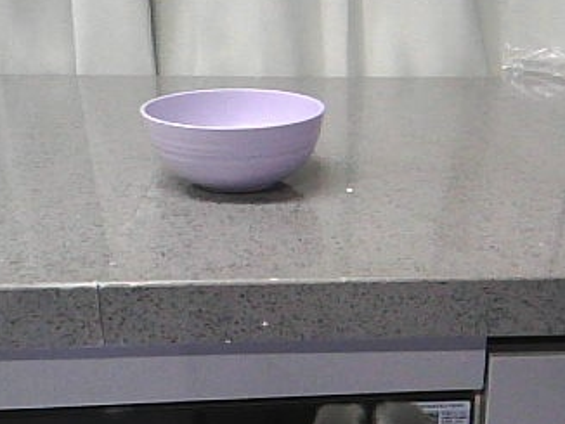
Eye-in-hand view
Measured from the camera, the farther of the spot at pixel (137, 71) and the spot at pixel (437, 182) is the spot at pixel (137, 71).
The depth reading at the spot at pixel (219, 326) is 49.9 cm.
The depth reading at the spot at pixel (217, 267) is 51.2 cm.
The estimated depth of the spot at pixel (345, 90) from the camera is 100.7 cm.
